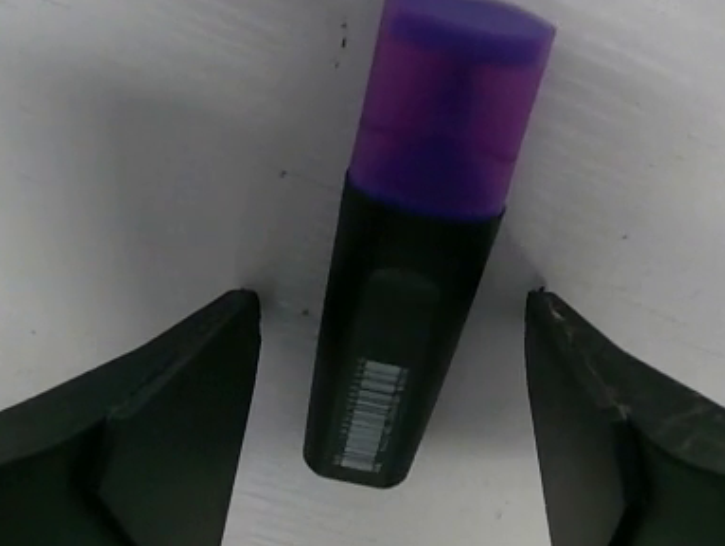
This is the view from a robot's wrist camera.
**For this image, determine the depth of the purple-capped highlighter at pixel (430, 234). (in centimeters)**
about 12.0 cm

**From this vantage point, how far off is the point at (392, 224) in centimeters?**
about 12.0 cm

**i need the depth for the point at (70, 383)
(in centimeters)**
about 9.6 cm

